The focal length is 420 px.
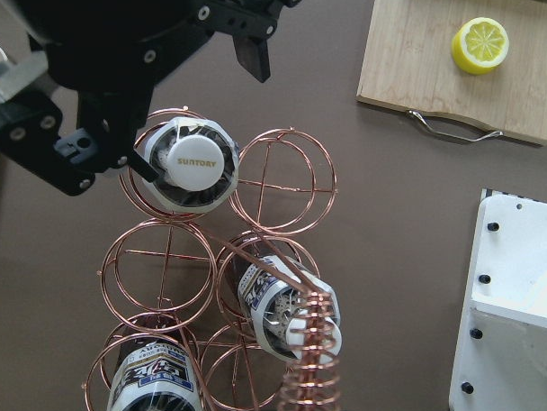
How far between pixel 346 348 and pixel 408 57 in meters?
0.34

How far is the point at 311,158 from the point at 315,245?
9.9cm

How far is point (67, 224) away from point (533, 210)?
51.9 centimetres

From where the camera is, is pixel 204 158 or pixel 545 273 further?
pixel 545 273

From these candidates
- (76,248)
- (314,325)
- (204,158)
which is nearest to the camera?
(314,325)

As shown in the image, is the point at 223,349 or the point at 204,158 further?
the point at 223,349

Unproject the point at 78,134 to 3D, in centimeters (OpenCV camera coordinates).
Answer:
(-9.0, -3.3, 19.4)

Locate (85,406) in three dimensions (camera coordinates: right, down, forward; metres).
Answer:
(-0.197, 0.211, 0.438)

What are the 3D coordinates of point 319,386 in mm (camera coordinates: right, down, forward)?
(23, 89, 207)

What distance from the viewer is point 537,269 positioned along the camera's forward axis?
46.6 cm

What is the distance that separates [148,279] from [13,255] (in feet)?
0.48

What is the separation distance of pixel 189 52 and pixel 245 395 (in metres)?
0.38

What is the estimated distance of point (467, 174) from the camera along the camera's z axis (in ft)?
1.60

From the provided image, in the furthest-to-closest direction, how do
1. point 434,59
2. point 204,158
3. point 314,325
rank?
point 434,59
point 204,158
point 314,325

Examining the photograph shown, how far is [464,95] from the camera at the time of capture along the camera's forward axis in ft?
1.57

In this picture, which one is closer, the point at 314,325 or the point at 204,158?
the point at 314,325

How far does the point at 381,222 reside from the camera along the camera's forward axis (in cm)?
47.6

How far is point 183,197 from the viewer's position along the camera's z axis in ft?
0.88

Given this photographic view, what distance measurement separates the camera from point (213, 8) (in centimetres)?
17.6

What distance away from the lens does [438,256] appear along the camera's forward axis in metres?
0.48

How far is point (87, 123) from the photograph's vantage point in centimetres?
19.4

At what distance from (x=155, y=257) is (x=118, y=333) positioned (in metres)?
0.09

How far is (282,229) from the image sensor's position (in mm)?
466
